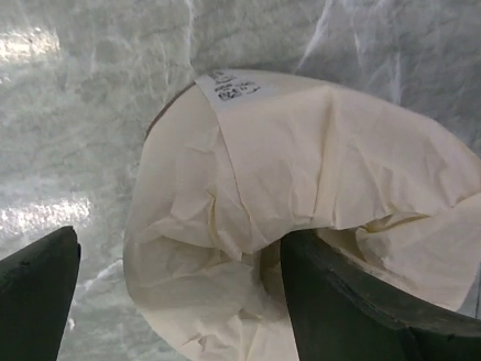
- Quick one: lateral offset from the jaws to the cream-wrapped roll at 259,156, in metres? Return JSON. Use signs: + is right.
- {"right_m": 0.023}
